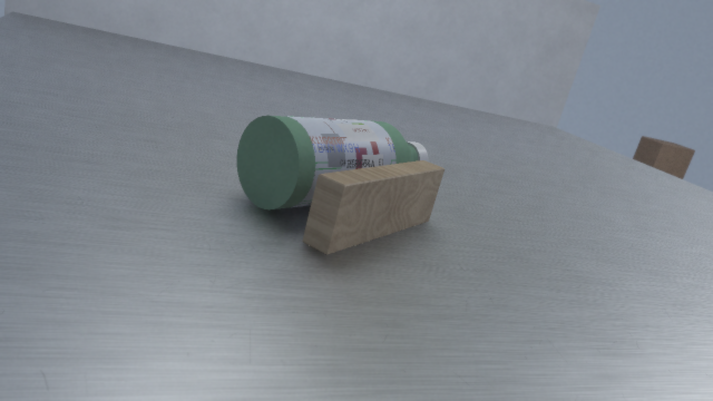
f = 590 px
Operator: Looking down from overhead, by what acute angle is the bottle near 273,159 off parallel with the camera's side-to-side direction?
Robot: 48 degrees
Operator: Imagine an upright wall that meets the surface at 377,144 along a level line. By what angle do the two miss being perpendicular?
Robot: 47 degrees
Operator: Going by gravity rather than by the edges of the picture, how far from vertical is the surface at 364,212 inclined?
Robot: 0 degrees
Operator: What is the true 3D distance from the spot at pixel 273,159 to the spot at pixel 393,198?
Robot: 3.4 inches
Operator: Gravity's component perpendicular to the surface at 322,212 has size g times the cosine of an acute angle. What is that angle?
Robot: 90 degrees
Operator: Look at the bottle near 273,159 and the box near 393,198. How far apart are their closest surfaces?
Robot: 0.3 inches
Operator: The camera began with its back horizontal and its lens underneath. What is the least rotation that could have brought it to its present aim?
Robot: 73 degrees
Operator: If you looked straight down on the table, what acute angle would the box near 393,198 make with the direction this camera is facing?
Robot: 30 degrees
